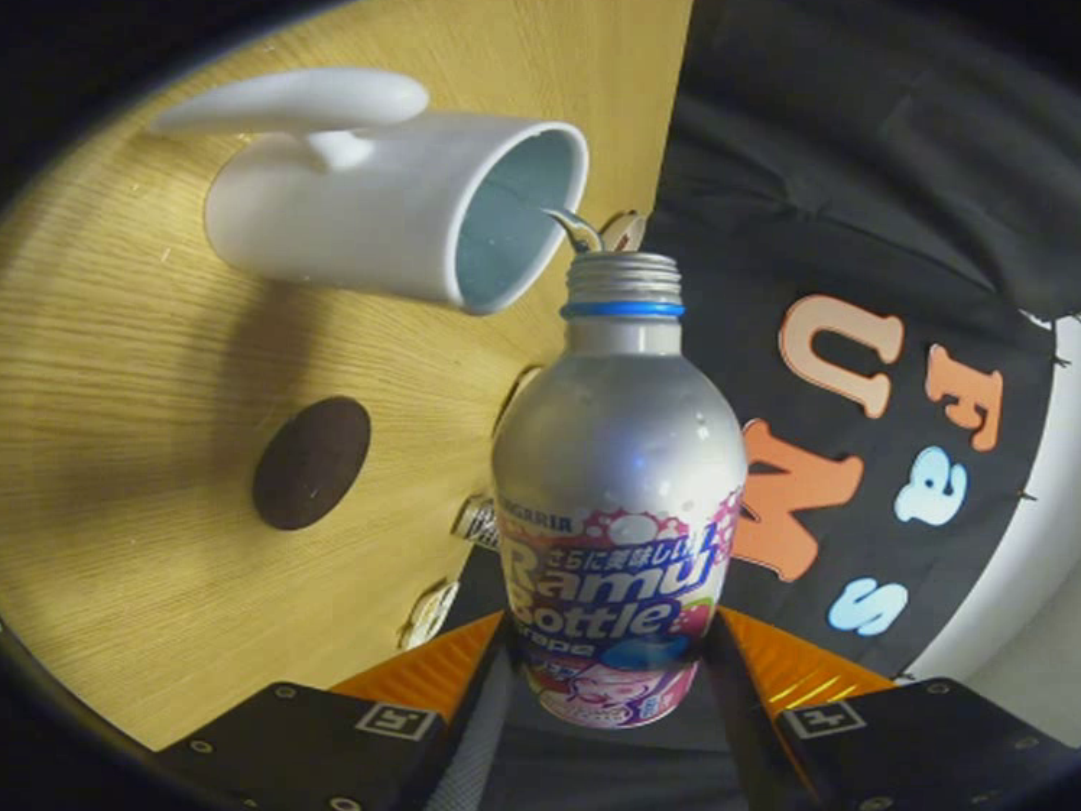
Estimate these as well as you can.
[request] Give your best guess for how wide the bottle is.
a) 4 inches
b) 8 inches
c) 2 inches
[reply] c
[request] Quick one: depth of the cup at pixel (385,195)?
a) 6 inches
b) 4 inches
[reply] b
